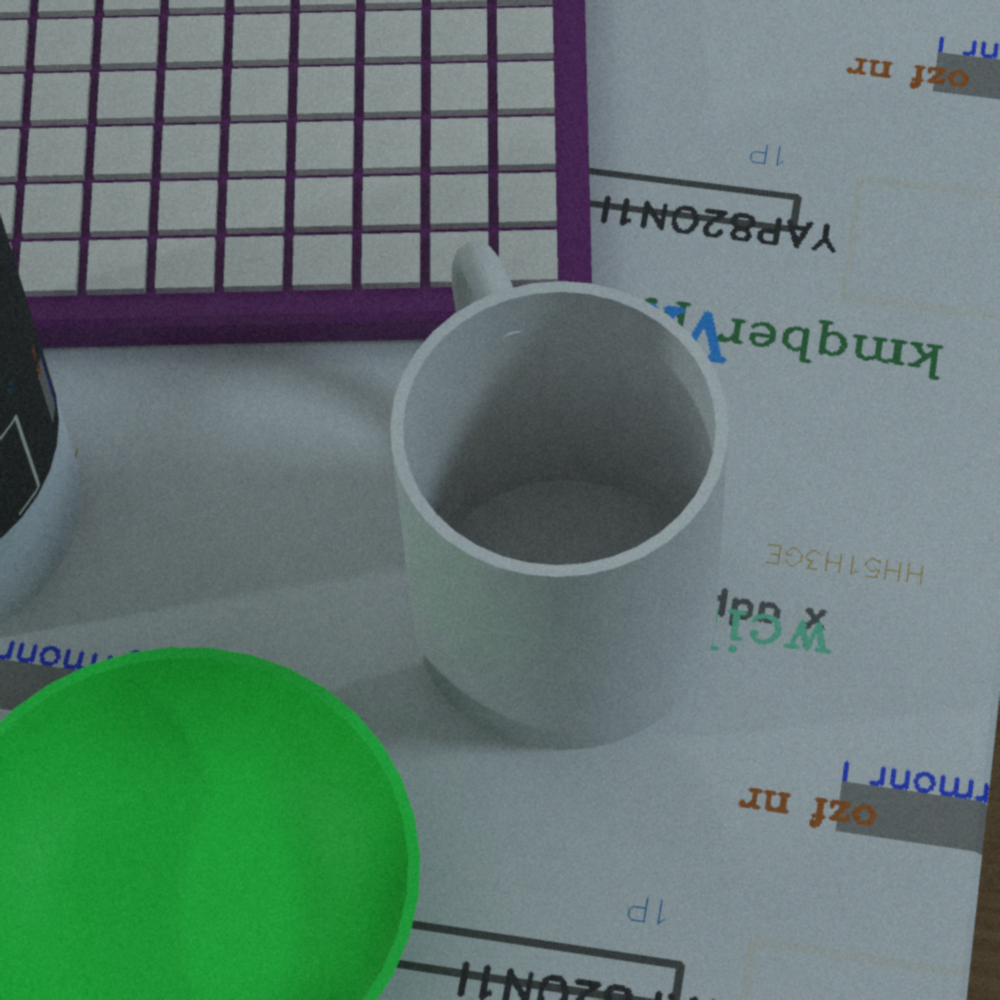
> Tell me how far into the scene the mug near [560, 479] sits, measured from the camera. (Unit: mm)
869 mm
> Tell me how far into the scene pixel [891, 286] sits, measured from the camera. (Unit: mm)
900 mm
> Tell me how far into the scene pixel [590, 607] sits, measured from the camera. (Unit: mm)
764 mm
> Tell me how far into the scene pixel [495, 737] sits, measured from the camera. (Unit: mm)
839 mm
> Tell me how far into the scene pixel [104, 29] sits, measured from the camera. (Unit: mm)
929 mm
